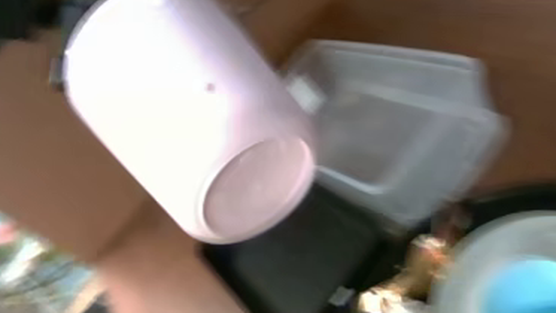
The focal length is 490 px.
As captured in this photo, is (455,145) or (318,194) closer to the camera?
(455,145)

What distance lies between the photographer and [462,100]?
593 mm

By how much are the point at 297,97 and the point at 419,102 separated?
0.655 ft

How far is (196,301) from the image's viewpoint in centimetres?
71.2

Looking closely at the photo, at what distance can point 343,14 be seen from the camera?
3.279ft

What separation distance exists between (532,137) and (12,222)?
2.783ft

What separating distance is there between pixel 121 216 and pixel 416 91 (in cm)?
62.6

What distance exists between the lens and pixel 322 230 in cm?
64.4

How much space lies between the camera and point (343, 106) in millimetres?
792

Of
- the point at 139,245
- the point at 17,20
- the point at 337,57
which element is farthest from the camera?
the point at 139,245

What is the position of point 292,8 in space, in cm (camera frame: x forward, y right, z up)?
(103.5, 3.2, 30.8)

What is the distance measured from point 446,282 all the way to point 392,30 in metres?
0.512

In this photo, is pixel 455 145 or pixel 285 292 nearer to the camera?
pixel 455 145

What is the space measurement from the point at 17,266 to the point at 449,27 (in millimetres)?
2395

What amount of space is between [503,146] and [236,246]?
398 millimetres

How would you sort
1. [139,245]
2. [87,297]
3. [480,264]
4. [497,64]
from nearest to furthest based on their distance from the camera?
[480,264] < [497,64] < [139,245] < [87,297]

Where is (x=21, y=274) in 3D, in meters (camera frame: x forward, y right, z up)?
(2.406, -1.294, -0.599)

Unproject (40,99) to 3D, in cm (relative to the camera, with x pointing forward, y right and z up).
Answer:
(84.2, -40.7, 9.8)

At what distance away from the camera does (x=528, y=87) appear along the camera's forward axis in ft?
1.949

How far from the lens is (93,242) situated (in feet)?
3.148

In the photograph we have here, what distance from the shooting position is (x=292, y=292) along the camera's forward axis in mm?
605

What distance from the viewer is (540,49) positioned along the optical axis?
621 millimetres

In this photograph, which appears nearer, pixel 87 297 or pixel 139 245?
pixel 139 245
